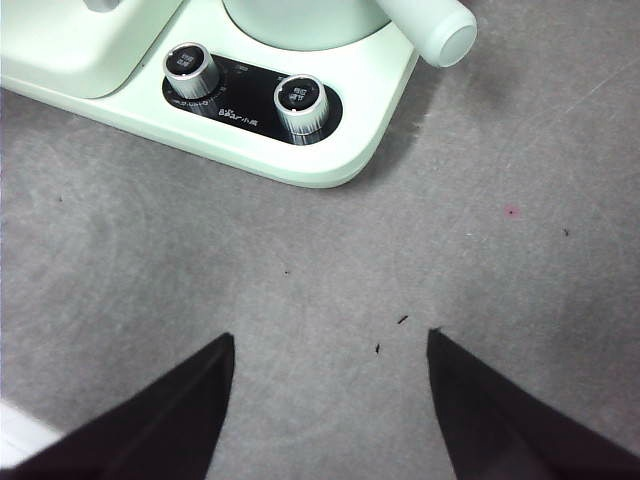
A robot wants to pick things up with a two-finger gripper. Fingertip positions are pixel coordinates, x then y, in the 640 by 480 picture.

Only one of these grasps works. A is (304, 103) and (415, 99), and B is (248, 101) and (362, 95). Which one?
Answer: B

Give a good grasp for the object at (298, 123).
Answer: [[264, 121], [343, 100]]

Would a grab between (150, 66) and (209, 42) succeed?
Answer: No

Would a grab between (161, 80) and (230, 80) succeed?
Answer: Yes

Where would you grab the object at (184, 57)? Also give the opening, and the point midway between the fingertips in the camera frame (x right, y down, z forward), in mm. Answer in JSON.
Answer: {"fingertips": [[159, 95], [230, 60]], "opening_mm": 55, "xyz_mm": [-94, -113, 319]}

